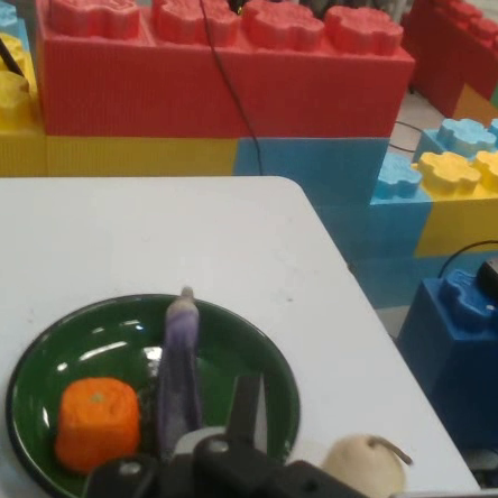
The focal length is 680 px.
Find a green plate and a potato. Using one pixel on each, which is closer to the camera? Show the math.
Green plate: at (127, 324), depth ≈ 60.7 cm
Potato: at (360, 464), depth ≈ 45.9 cm
Comparison: 45.9 < 60.7
Closer to the camera: potato
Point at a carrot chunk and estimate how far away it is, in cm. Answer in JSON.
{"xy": [97, 421], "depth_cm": 48.4}
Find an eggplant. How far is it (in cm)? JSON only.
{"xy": [181, 365], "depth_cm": 55.5}
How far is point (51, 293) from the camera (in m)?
0.640
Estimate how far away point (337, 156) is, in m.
1.239
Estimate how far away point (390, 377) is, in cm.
64.7
